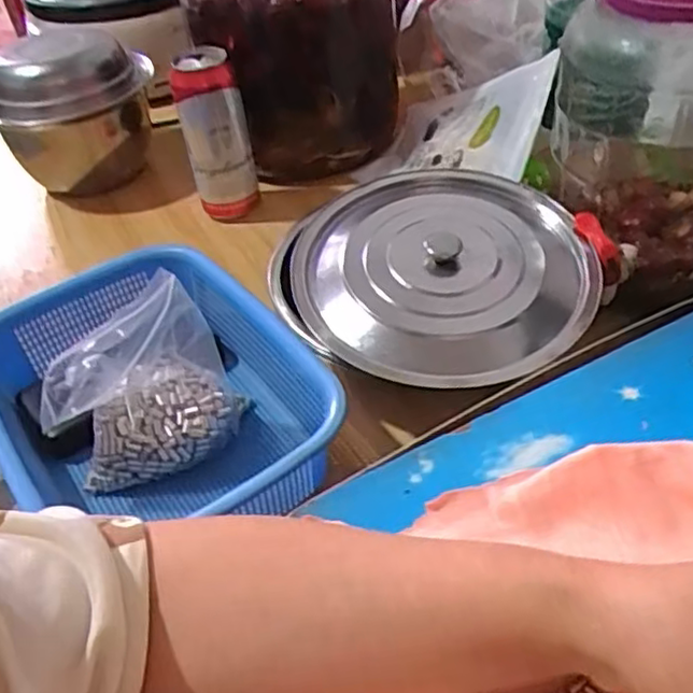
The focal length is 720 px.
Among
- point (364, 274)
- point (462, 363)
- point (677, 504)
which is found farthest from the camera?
point (364, 274)

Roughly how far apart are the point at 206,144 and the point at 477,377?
0.409 meters

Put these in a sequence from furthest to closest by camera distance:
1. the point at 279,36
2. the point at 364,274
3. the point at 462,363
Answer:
the point at 279,36 → the point at 364,274 → the point at 462,363

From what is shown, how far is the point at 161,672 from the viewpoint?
29.9cm

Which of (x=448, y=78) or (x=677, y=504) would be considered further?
(x=448, y=78)

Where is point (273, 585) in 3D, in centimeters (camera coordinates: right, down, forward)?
(-3.0, 9.9, 29.6)

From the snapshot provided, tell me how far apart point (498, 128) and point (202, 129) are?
29.1cm

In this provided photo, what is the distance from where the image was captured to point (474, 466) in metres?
0.413

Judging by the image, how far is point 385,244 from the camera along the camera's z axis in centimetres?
56.6

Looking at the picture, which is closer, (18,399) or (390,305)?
(390,305)

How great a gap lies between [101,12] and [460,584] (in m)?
0.954

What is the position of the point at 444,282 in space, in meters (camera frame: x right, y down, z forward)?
(0.071, -0.046, 0.520)

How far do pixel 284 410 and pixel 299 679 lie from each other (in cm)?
28.0

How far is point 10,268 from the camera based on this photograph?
0.745m

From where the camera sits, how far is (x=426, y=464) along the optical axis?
41.9 cm

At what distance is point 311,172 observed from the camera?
83.5 centimetres

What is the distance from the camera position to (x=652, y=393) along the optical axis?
0.443m

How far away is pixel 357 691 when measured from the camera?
28.9cm

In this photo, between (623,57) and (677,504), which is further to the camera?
(623,57)

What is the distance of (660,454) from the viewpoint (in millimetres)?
387

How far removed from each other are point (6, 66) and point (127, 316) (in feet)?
1.572

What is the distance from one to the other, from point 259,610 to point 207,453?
22.4 cm

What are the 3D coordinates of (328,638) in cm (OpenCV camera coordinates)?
(-0.7, 11.8, 28.9)
